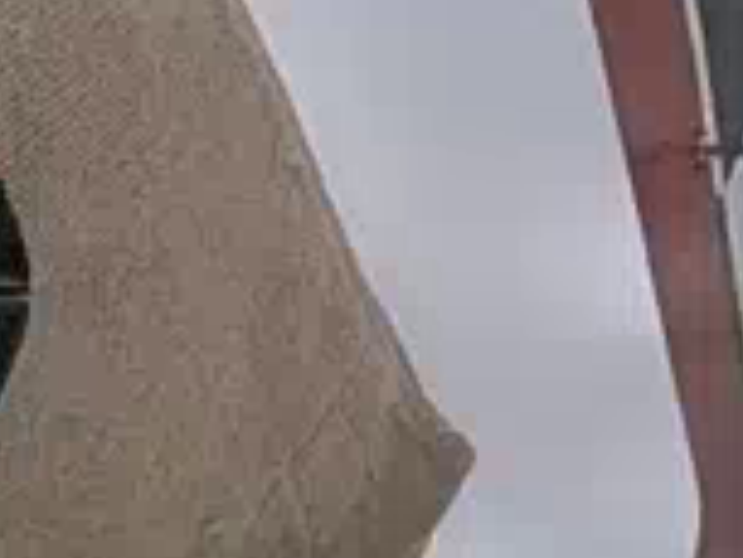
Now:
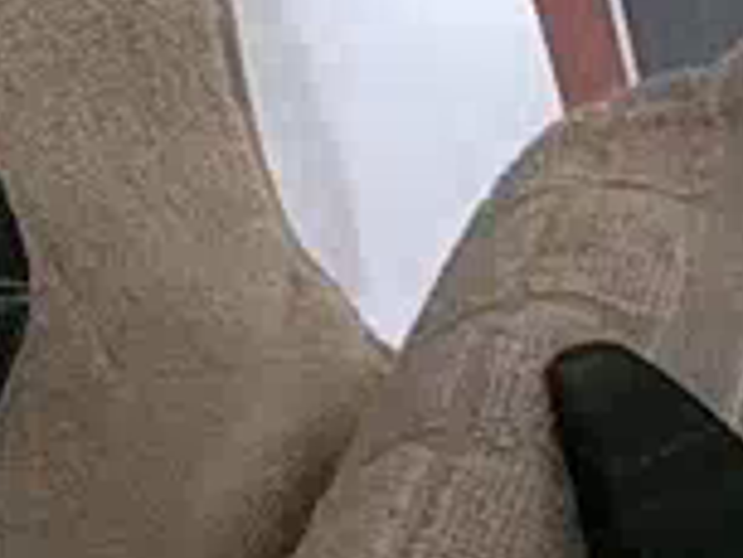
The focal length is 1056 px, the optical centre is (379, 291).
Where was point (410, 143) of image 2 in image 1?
out of view
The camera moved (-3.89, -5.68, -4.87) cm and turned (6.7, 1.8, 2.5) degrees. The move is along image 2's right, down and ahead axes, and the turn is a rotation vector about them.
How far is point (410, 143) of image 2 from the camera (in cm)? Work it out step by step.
In image 1: out of view, so can't triangulate
Depth by eye ≈ 39.4 cm
